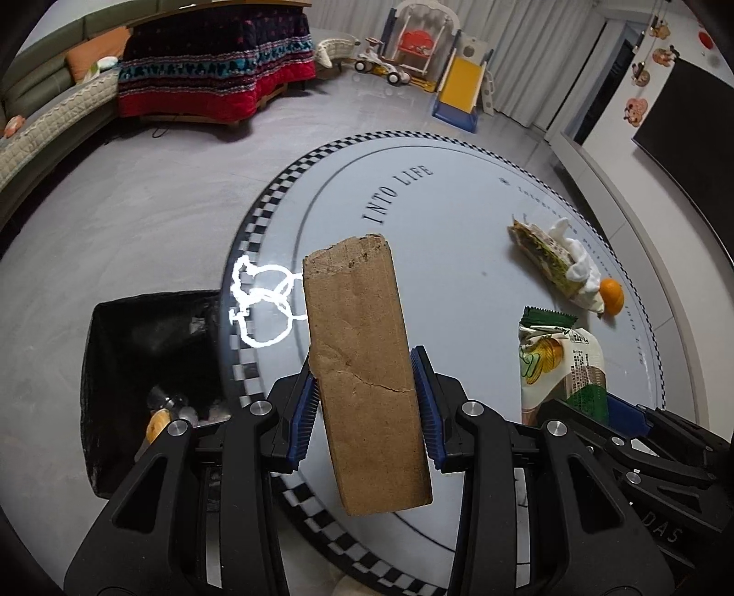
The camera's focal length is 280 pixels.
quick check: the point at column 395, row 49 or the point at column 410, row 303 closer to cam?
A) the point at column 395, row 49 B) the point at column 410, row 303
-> B
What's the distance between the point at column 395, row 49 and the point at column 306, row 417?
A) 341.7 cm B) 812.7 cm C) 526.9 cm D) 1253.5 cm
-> A
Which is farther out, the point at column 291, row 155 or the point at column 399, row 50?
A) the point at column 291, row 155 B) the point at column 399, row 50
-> B
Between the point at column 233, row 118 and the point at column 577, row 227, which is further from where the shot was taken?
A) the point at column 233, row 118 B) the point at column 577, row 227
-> A
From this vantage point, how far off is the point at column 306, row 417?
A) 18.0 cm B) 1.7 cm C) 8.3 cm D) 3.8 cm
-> C
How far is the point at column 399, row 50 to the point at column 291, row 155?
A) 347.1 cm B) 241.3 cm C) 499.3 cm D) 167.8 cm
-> B
